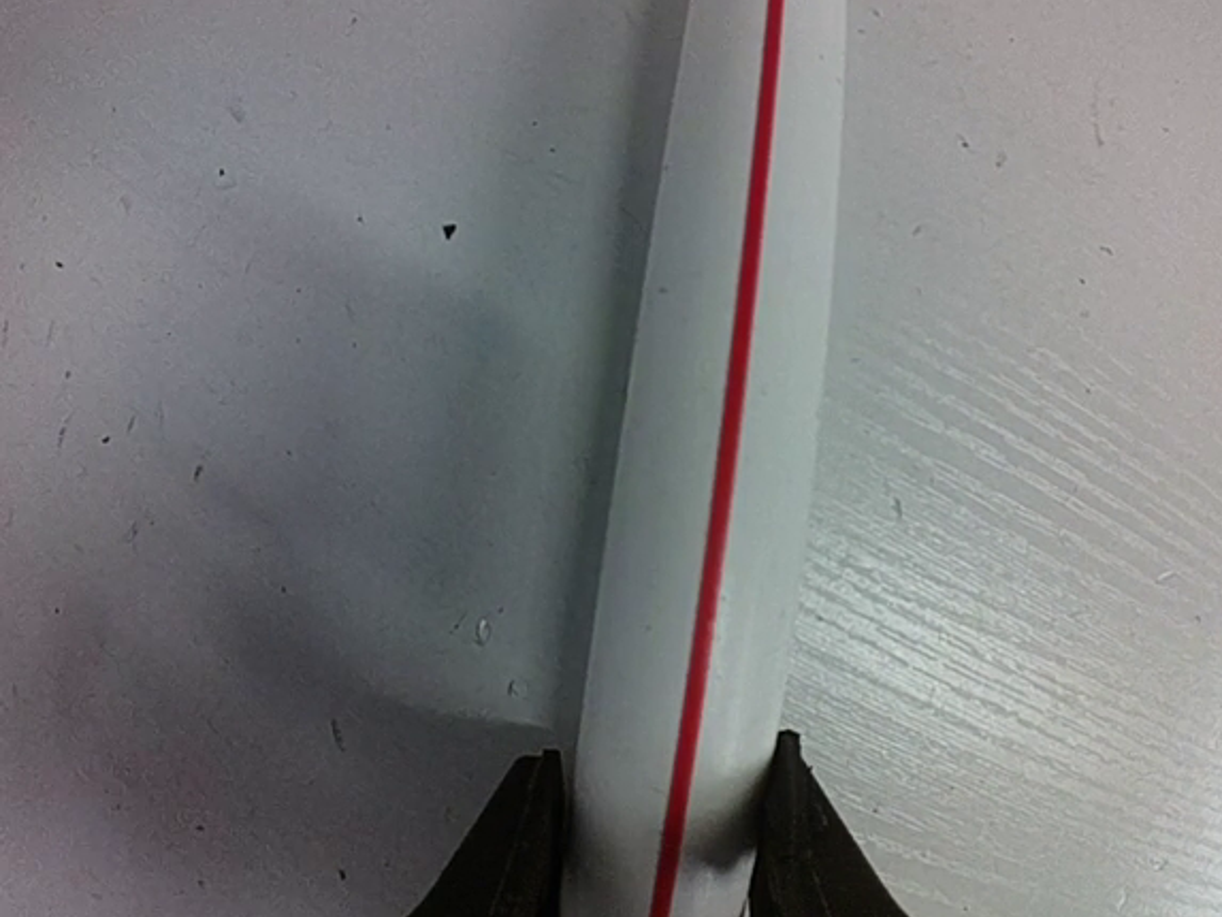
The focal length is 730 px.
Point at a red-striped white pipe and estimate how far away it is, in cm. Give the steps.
Pixel: (717, 436)
Opposite edges: (626, 415), (812, 442)
Span in pixels = √((812 - 626)² + (442 - 415)²) = 188 px
Real span ≈ 2.7 cm
Distance from the camera = focal length · real span / span in pixels = 730 · 2.7 / 188 = 10.5 cm
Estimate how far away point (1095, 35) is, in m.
0.121
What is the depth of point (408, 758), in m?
0.097
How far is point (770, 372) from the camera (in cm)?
10.3
